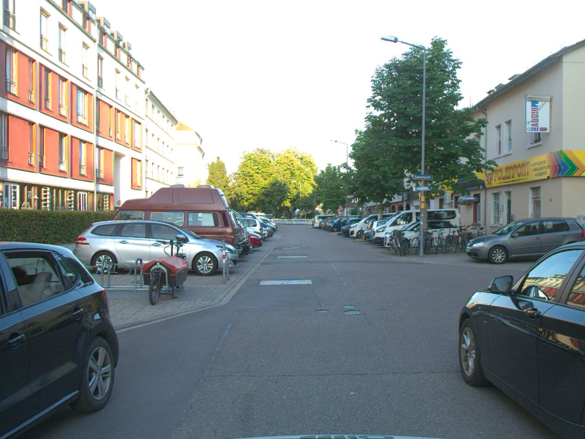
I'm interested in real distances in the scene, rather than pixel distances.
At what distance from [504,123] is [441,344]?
26.3 metres

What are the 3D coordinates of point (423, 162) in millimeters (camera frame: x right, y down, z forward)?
(6120, -2532, 27256)

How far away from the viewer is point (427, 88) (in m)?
27.9

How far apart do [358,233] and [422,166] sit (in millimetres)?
19028

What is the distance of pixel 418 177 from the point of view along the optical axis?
24362mm

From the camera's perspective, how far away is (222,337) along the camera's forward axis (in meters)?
7.66

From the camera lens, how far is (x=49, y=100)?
37.8m

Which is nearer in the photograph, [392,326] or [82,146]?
[392,326]

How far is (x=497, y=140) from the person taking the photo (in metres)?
32.4

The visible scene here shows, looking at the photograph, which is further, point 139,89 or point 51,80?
point 139,89

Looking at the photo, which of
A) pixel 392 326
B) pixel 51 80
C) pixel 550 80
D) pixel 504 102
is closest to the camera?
pixel 392 326

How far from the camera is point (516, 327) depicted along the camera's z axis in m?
4.43

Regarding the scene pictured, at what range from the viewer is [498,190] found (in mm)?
31664

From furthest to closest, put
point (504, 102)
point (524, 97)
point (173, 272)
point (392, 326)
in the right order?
point (504, 102) > point (524, 97) > point (173, 272) > point (392, 326)

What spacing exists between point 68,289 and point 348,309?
5.81 m

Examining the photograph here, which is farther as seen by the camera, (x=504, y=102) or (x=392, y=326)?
(x=504, y=102)

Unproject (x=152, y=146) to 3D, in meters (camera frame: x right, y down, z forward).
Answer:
(-15.45, -7.71, 65.83)

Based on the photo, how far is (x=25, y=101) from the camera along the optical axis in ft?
112

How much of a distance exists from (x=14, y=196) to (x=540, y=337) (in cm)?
3350

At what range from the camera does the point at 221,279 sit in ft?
50.1

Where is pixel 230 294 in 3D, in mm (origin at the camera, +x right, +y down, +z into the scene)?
(-1278, 1494, 12378)

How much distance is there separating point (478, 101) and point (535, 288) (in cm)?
3284

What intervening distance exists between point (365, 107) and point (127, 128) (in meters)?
32.0
